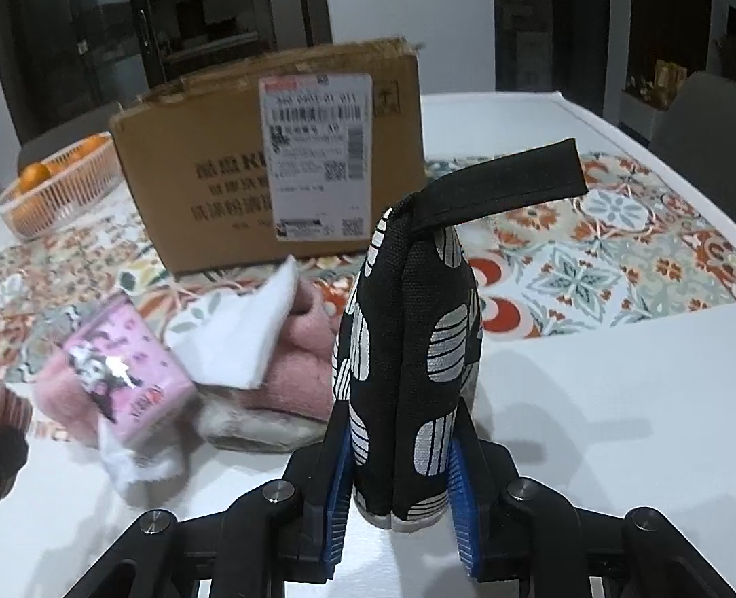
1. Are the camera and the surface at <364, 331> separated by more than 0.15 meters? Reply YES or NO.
NO
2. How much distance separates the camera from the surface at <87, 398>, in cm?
19.9 centimeters
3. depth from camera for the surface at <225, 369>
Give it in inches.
7.9 inches
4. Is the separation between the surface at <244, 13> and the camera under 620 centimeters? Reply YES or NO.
YES
